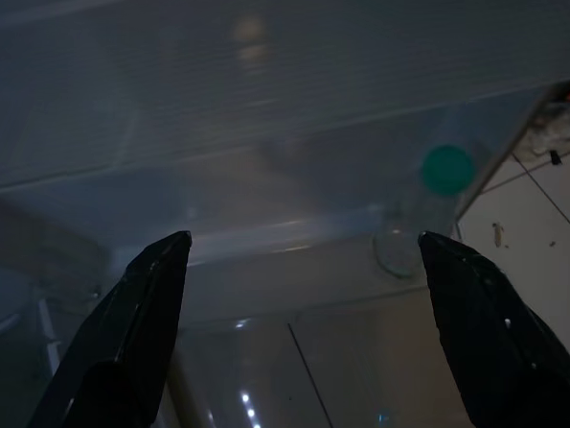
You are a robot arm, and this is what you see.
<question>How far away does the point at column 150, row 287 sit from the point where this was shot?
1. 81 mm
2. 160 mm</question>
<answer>1</answer>
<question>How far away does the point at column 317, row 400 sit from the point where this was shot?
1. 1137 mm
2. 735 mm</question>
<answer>2</answer>
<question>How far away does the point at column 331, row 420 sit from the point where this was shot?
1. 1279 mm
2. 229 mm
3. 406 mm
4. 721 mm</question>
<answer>4</answer>
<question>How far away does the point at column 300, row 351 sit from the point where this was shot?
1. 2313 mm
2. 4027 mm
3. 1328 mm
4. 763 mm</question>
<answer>4</answer>
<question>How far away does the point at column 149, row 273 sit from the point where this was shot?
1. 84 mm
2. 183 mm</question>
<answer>1</answer>
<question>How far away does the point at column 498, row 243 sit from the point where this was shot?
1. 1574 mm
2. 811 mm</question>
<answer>2</answer>
